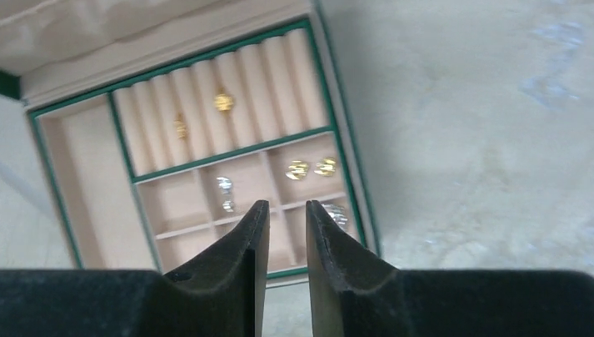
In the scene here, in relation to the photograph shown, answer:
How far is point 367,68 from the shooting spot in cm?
27.1

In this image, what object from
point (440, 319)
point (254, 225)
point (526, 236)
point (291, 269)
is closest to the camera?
point (440, 319)

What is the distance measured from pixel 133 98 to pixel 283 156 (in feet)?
0.37

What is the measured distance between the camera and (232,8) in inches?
8.82

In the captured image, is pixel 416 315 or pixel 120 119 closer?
pixel 416 315

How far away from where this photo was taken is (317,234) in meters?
0.11

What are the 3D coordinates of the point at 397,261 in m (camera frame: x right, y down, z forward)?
(0.079, 0.073, 0.285)

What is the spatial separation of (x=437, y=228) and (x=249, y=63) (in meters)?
0.18

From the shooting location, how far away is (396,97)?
10.64 inches

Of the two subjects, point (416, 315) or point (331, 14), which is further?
point (331, 14)

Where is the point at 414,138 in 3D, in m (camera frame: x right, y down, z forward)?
(0.087, -0.023, 0.271)

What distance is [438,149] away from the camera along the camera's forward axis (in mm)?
270

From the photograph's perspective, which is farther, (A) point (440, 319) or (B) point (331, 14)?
(B) point (331, 14)

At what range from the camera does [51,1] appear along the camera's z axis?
193mm

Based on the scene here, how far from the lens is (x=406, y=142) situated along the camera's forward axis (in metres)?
0.27

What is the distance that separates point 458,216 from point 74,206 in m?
0.29

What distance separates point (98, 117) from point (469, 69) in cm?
27.5

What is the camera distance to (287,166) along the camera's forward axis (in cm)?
24.5

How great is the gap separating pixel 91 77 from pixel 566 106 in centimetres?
33.0

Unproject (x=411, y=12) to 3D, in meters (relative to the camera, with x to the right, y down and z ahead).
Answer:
(0.082, -0.112, 0.261)

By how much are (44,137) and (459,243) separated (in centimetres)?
32.1

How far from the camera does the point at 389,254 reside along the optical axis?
11.24 inches

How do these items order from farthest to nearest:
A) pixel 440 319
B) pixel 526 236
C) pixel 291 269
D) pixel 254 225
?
pixel 526 236, pixel 291 269, pixel 254 225, pixel 440 319
